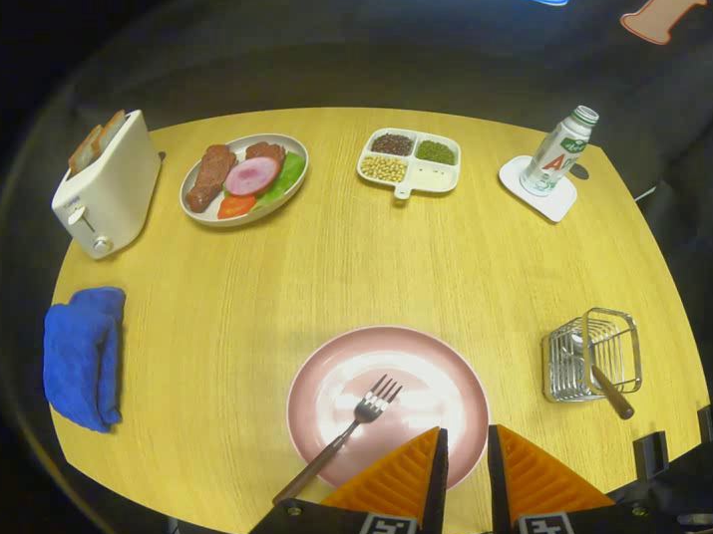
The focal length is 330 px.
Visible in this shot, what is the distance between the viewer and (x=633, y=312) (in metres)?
0.374

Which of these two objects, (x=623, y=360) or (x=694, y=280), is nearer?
(x=623, y=360)

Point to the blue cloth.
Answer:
(85, 358)

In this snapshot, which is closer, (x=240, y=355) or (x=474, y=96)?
(x=240, y=355)

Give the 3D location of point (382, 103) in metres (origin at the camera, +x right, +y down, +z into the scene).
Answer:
(0.021, -0.398, 0.617)

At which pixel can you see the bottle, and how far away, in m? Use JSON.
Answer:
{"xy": [560, 149], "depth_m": 0.401}

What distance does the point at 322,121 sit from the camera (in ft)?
1.926

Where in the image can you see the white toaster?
(108, 186)

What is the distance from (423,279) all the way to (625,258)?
391 millimetres

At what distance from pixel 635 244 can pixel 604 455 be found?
18.22 inches

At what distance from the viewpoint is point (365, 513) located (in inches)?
2.56

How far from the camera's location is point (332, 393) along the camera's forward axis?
0.309 meters

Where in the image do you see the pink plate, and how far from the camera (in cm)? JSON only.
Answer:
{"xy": [425, 371], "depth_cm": 31.9}

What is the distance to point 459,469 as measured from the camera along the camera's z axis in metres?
0.252

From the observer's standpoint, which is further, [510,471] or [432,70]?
[432,70]

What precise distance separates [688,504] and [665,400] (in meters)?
0.977

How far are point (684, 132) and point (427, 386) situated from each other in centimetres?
97.8

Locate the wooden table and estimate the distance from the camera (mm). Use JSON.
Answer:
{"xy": [425, 251], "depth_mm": 419}

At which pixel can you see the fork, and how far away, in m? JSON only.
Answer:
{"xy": [350, 427], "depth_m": 0.288}

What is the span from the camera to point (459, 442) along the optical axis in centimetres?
27.5

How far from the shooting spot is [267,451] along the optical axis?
28.2 centimetres

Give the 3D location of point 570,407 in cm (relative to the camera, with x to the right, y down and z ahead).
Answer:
(24.9, 19.8, 29.7)

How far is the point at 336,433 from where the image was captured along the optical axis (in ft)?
0.944
